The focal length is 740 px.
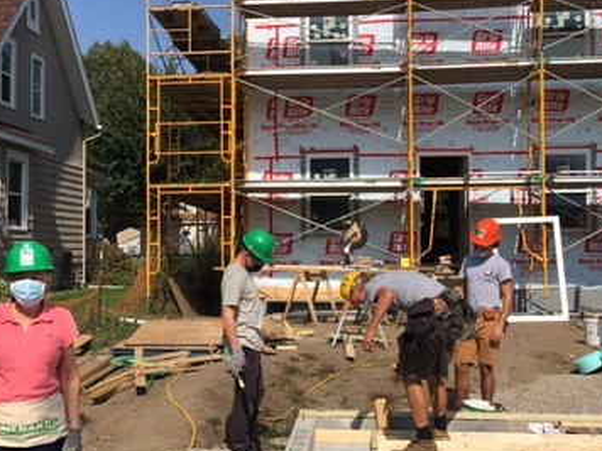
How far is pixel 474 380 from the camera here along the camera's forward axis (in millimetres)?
9497

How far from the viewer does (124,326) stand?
12.9 m

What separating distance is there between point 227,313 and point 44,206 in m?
14.8

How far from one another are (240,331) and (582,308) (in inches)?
411

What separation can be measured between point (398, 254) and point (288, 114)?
12.9 ft

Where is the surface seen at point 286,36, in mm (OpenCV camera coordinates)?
(-332, -4273, 16690)

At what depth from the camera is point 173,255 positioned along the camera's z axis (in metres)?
16.3

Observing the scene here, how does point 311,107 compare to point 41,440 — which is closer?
point 41,440

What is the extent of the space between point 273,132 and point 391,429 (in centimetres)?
1083

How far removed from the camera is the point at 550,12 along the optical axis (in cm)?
1627

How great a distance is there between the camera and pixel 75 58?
2153 cm

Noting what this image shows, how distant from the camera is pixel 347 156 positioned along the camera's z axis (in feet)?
53.9

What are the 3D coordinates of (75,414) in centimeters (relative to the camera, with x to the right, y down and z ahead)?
(-122, 102, 399)

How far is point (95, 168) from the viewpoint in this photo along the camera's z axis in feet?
118

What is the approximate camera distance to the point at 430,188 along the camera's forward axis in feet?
50.4

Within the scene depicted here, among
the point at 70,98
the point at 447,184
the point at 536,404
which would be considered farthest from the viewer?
the point at 70,98

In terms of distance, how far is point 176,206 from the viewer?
17162mm

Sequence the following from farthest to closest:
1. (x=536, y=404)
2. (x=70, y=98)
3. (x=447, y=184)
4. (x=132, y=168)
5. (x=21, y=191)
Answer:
(x=132, y=168) → (x=70, y=98) → (x=21, y=191) → (x=447, y=184) → (x=536, y=404)

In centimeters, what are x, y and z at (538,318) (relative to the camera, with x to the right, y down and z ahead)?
(415, 162, 1319)

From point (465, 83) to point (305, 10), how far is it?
376 cm

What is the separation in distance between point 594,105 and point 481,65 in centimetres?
298

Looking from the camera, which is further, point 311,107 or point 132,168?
point 132,168

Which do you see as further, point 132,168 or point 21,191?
point 132,168
